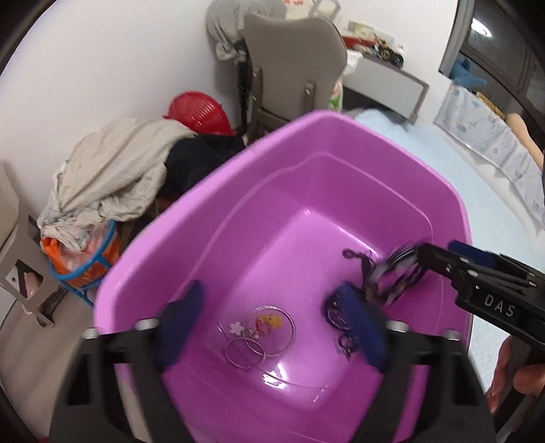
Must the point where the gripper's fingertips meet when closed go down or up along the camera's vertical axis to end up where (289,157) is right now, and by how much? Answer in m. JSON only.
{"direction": "up", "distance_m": 0.115}

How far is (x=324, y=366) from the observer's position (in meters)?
0.238

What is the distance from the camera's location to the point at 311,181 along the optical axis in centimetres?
33.4

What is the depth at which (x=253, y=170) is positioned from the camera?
18.1cm

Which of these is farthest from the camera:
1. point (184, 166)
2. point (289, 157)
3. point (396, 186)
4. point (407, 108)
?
point (407, 108)

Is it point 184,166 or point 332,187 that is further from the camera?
point 184,166

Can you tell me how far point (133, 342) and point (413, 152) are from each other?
87.5 centimetres

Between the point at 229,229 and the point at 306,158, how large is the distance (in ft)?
0.517

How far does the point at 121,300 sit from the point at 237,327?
0.620 feet

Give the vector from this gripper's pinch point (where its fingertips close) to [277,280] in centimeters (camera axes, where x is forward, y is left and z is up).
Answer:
(17.2, -0.6, -4.3)

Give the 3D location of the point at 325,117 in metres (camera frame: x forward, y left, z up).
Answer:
(0.250, -0.072, 0.151)

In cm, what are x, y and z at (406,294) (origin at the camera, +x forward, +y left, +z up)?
(23.1, -18.1, -9.0)

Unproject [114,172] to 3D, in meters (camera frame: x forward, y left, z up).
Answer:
(0.547, 0.545, 0.190)

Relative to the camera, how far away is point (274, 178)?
8.83 inches

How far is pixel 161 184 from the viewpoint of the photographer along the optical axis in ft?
2.025

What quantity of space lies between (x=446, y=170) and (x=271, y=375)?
933mm

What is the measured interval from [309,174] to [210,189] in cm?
20.9

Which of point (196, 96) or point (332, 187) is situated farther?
point (196, 96)

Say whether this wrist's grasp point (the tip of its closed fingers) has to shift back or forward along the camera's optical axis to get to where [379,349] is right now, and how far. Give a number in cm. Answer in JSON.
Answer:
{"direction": "back", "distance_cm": 6.6}

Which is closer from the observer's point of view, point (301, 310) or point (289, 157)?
point (289, 157)

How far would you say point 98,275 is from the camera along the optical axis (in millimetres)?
523

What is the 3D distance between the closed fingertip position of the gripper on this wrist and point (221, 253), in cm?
8.7

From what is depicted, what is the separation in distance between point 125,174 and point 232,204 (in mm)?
631

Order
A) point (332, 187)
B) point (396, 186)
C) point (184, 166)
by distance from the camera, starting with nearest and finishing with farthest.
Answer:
point (396, 186)
point (332, 187)
point (184, 166)

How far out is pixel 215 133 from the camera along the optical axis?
32.10 inches

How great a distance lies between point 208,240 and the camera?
16.9 cm

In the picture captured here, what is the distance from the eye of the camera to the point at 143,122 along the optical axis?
0.625 m
